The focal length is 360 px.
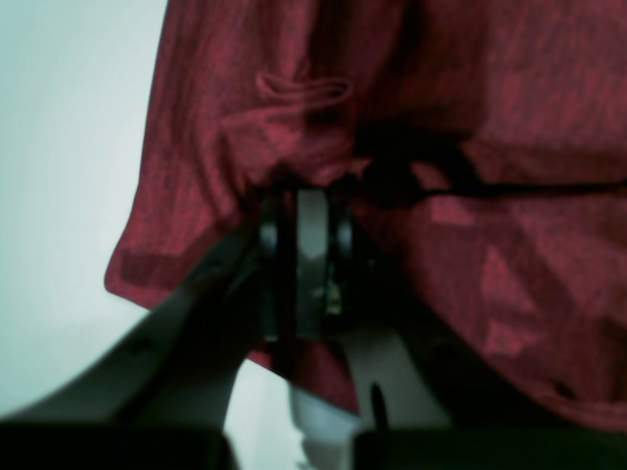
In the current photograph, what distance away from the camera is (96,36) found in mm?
149

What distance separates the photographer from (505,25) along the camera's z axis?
10.3 cm

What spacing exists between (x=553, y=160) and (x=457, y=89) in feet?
0.112

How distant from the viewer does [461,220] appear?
110 mm

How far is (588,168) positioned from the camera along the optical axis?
0.103 m

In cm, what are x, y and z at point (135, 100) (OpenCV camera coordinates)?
(-7.4, -5.6, 14.6)

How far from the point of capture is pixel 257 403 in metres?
0.147

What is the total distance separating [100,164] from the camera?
161 mm

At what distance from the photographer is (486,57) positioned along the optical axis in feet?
0.348

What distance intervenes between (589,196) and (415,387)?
8.3 cm

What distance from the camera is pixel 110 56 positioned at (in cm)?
14.7

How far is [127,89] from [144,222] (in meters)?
0.057

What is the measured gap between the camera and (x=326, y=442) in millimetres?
137

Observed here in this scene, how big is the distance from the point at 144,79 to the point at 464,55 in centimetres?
11.9

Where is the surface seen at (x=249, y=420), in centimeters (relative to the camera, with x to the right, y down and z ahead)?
(-2.7, 8.0, 15.1)

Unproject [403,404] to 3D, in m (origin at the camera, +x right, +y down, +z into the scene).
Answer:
(0.017, 0.032, 0.067)
